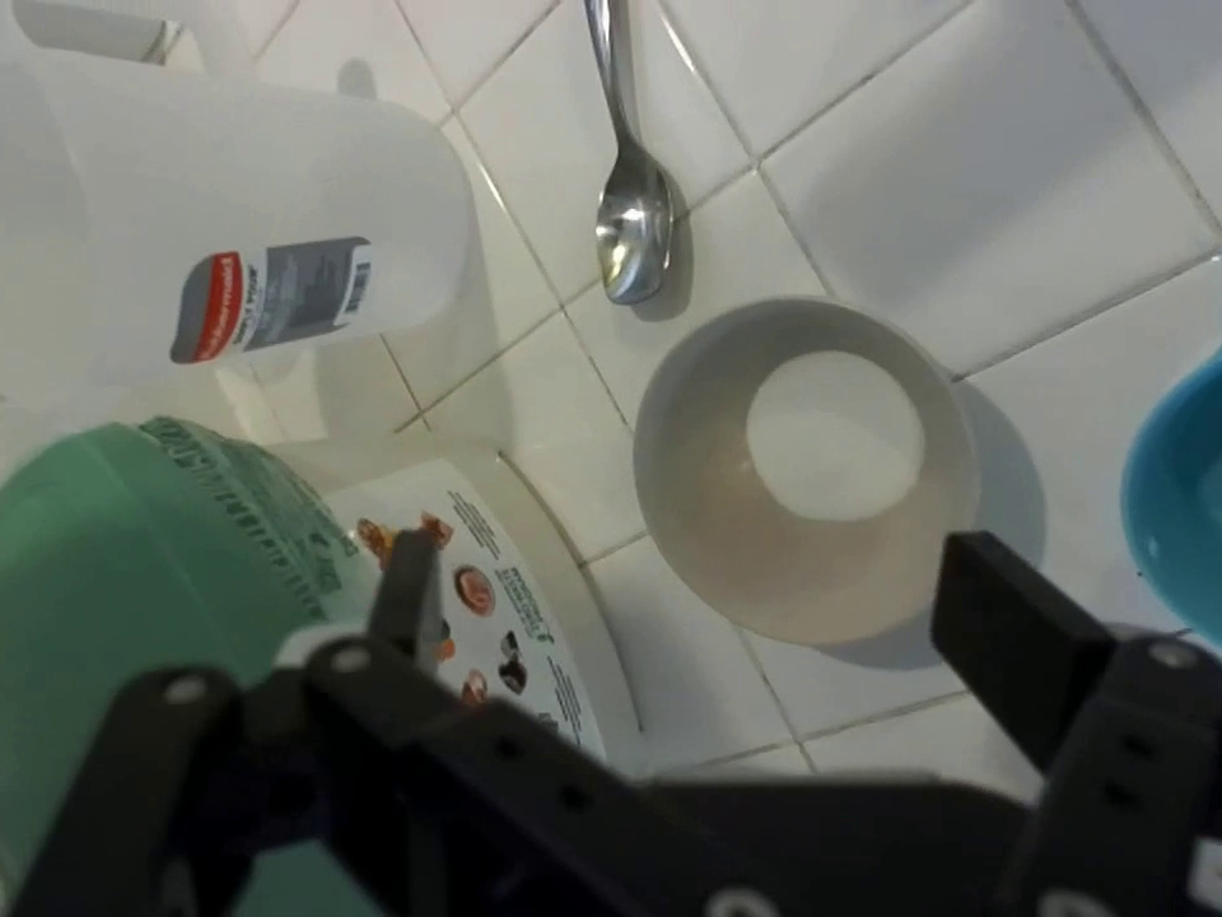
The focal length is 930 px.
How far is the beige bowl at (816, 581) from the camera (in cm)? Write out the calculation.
Actual size ≈ 12.8 cm
Opposite edges: (726, 616), (879, 320)
Size in the image = √((879 - 726)² + (616 - 320)²) = 333 px
Distance from the camera = focal length · actual size / size in the image = 930 · 12.8 / 333 = 35.7 cm
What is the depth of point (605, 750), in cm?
43.6
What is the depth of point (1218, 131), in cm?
28.7
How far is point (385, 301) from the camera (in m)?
0.429
